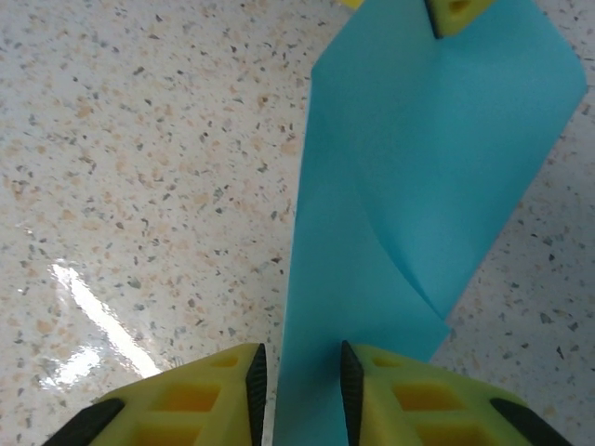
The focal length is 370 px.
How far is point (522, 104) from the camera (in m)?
0.131
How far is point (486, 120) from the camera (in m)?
0.129
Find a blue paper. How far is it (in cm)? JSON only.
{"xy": [430, 134], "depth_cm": 12.6}
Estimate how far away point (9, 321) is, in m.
0.121
